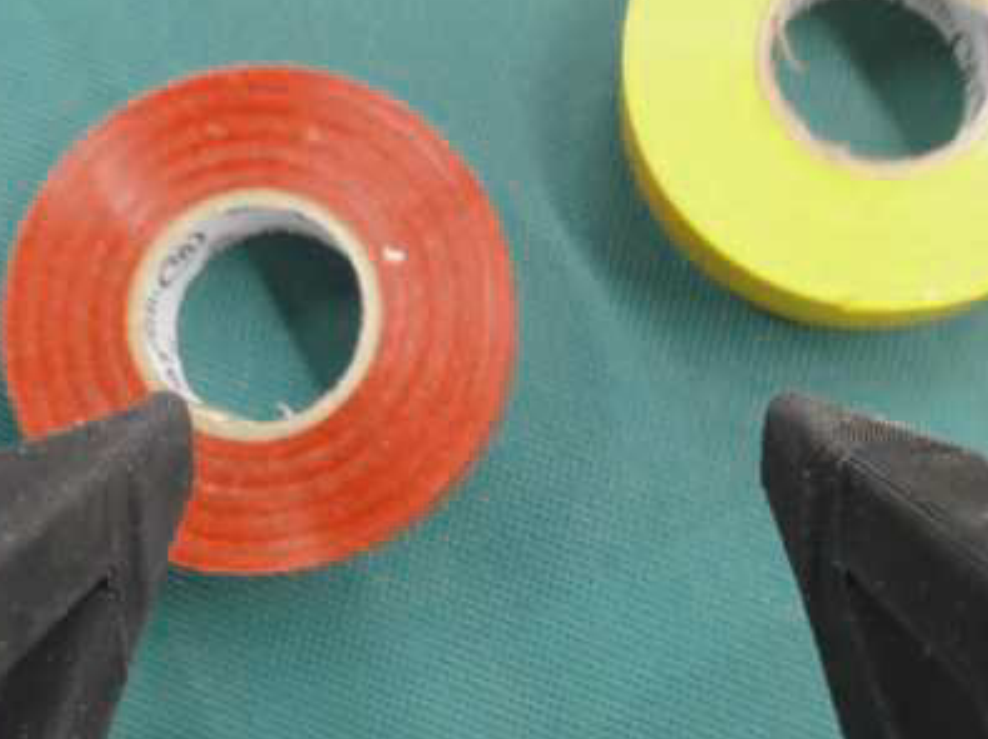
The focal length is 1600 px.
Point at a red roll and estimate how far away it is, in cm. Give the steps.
Location: (224, 156)
Endpoints: (75, 148), (457, 477)
Span in the image = √((457 - 75)² + (477 - 148)²) = 504 px
Actual span ≈ 7.4 cm
Distance = focal length × actual span / span in the image = 1600 × 7.4 / 504 = 23.5 cm
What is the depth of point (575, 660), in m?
0.237
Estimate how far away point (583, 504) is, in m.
0.240
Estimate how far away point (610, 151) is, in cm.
24.8
